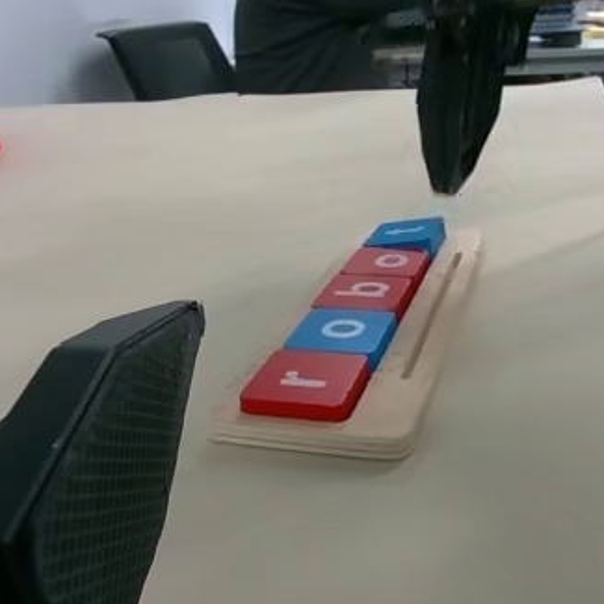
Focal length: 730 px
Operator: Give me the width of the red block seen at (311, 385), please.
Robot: 0.032 metres.
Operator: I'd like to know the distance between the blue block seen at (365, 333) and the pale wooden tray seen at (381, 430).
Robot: 0.042 metres.
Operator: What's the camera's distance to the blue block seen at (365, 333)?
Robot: 0.222 metres.
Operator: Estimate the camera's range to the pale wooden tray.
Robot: 0.187 metres.
